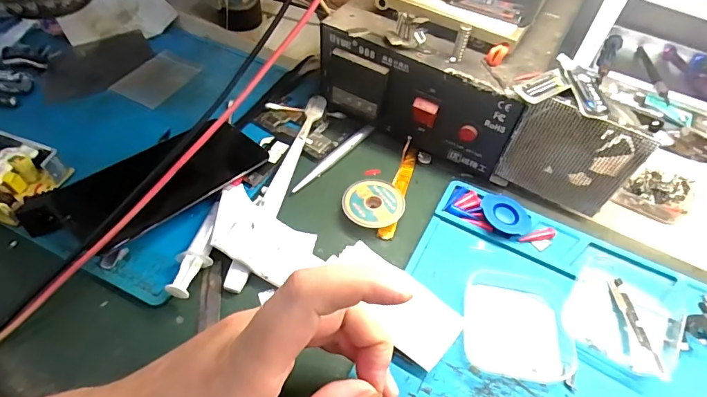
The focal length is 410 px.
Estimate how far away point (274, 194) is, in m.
0.307
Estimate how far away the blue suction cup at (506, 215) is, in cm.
30.6
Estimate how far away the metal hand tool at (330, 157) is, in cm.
34.1
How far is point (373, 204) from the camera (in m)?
0.306
